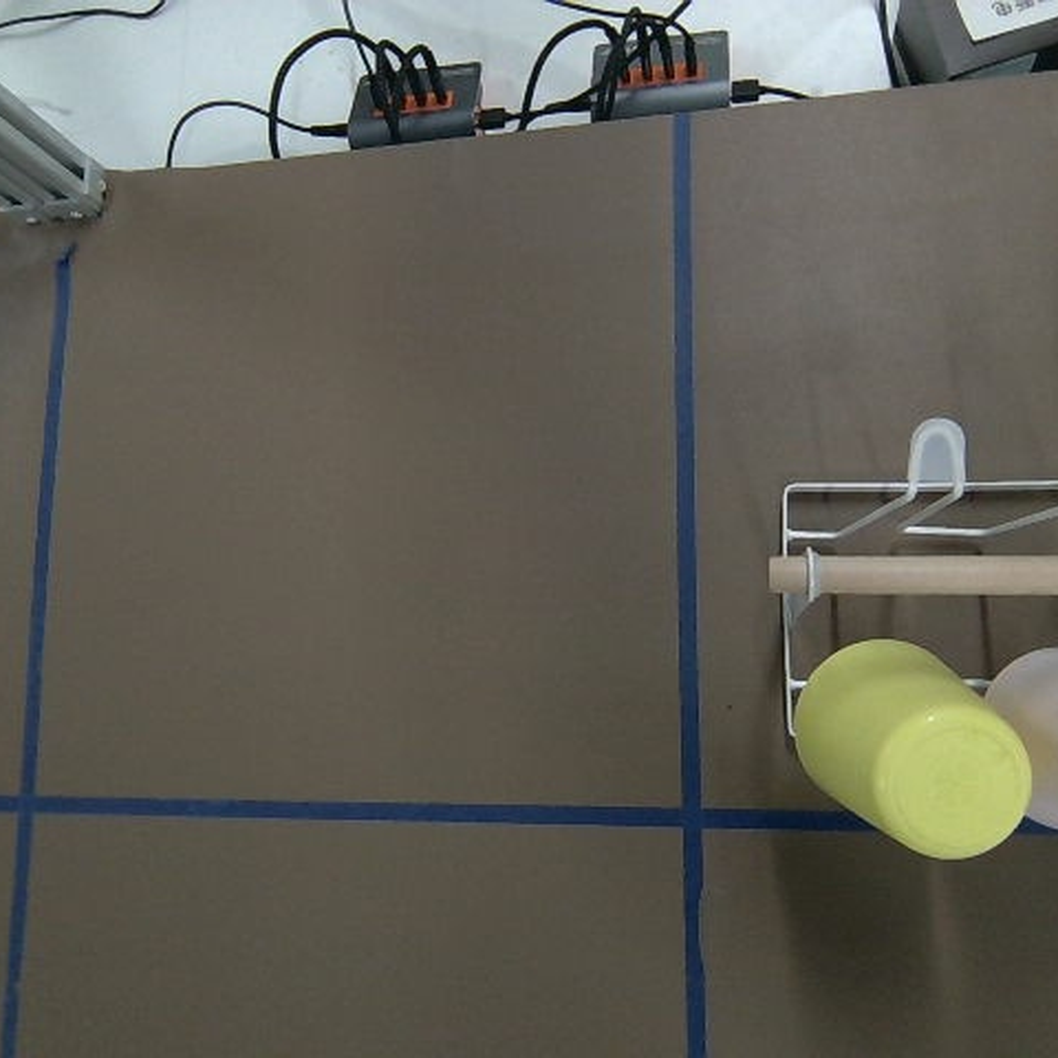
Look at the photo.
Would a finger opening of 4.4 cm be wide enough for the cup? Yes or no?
no
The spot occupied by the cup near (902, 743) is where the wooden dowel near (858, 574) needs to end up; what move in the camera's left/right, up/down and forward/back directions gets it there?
right: 1.5 cm, down: 6.0 cm, back: 0.2 cm
